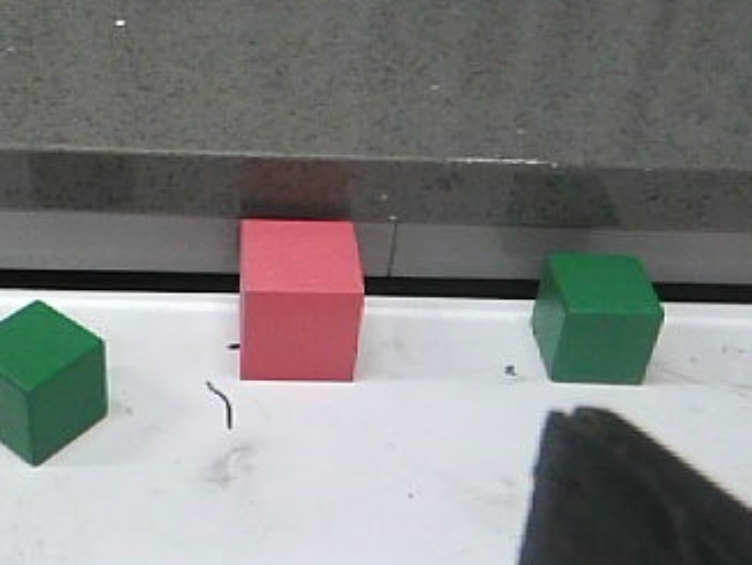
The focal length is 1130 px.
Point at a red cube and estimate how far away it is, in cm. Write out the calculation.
Pixel: (301, 266)
Endpoints: (302, 222), (302, 379)
Size in pixels = 379 - 222 = 157 px
Real size: about 8.1 cm
Depth = focal length * real size / size in pixels = 1130 * 8.1 / 157 = 58.3 cm
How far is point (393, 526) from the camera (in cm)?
50.8
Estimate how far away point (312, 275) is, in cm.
55.8
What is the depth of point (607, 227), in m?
0.614
